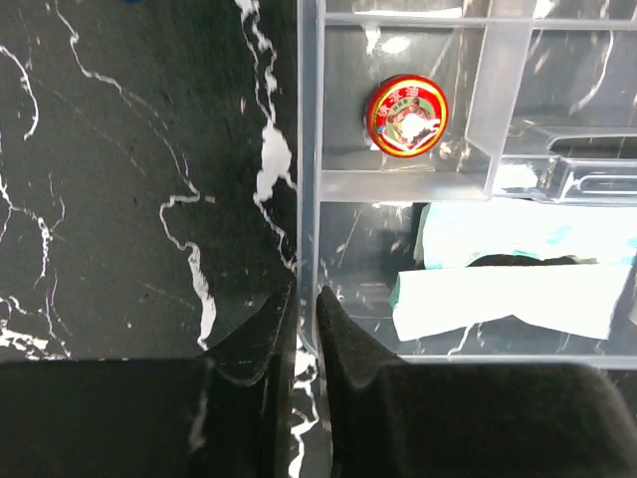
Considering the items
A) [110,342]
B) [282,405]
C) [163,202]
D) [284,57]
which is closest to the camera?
[282,405]

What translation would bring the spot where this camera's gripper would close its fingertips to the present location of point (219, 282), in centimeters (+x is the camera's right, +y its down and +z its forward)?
(-3.6, -0.2, 1.3)

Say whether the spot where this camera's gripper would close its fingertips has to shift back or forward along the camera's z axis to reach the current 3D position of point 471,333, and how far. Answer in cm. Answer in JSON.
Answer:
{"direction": "forward", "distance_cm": 2.8}

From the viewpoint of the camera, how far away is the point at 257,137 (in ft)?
0.446

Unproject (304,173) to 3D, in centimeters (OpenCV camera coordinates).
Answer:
(-0.3, -2.4, 13.9)

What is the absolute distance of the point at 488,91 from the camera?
4.97 inches

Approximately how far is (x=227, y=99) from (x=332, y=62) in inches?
1.45

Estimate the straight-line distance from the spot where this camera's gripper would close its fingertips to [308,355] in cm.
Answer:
4.6

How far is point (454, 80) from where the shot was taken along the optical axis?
128 millimetres

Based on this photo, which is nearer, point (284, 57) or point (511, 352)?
point (284, 57)

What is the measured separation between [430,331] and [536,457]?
0.122 metres

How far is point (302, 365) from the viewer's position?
0.184 m

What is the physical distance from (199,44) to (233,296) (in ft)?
0.314

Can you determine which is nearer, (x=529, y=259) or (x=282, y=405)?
(x=282, y=405)

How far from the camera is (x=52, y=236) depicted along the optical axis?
15.2cm

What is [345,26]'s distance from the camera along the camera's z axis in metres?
0.120

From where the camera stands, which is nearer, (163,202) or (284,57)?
(284,57)

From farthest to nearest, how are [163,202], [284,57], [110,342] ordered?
[110,342]
[163,202]
[284,57]

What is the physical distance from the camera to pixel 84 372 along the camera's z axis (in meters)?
0.033

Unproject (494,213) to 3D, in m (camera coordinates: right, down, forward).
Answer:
(0.064, -0.010, 0.137)

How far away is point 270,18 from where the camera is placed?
0.119m

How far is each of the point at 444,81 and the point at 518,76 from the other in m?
0.022

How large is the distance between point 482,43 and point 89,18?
12.3cm

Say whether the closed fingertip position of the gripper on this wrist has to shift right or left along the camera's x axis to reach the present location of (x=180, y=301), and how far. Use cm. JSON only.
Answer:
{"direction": "left", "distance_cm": 5.4}

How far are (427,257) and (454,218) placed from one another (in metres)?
0.017

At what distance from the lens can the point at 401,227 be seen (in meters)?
0.152

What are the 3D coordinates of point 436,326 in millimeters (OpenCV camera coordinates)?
(47, 32, 146)
